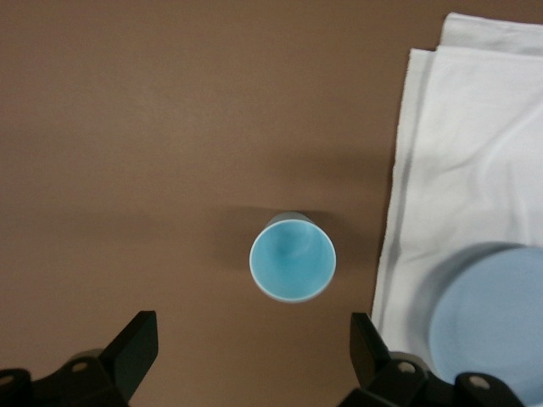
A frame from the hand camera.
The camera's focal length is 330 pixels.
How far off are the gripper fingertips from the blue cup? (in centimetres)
21.0 cm
